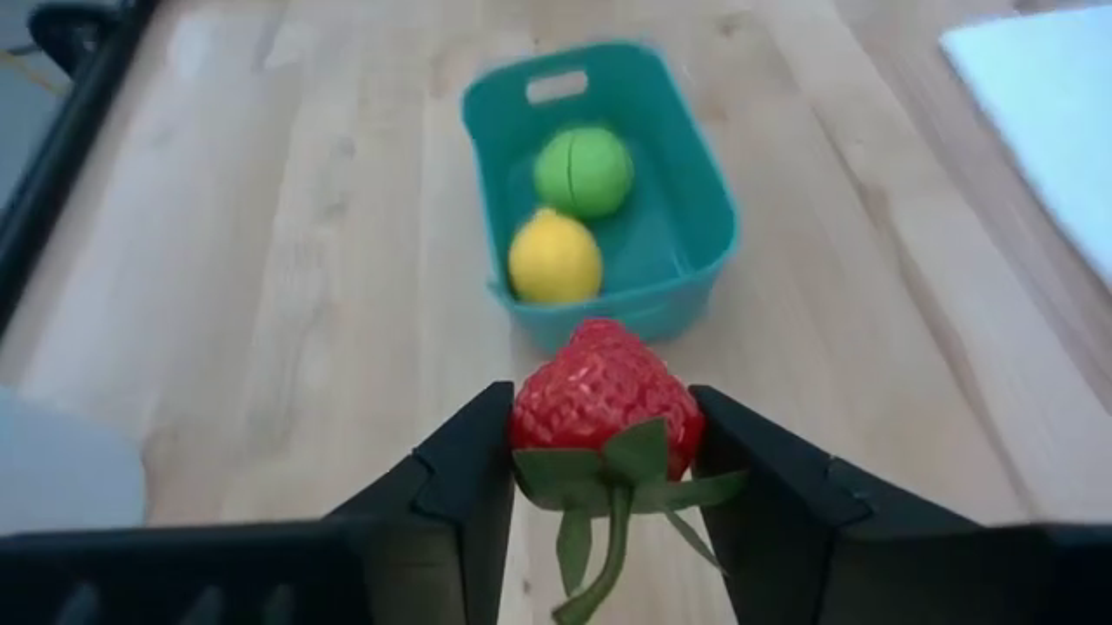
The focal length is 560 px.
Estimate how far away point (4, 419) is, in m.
0.210
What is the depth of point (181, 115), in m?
0.407
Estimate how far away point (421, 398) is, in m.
0.265
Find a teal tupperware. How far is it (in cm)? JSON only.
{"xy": [666, 240], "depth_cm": 28.7}
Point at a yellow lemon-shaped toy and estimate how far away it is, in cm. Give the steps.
Location: (553, 249)
Edge pixels: (509, 256), (600, 256)
Size in the image = 600 - 509 = 91 px
Physical size ~ 4.1 cm
Depth = focal length * physical size / size in the image = 560 * 4.1 / 91 = 25.2 cm
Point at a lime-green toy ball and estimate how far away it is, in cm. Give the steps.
Location: (584, 164)
Edge pixels: (534, 172), (633, 172)
Size in the image = 633 - 534 = 99 px
Physical size ~ 4.9 cm
Depth = focal length * physical size / size in the image = 560 * 4.9 / 99 = 27.7 cm
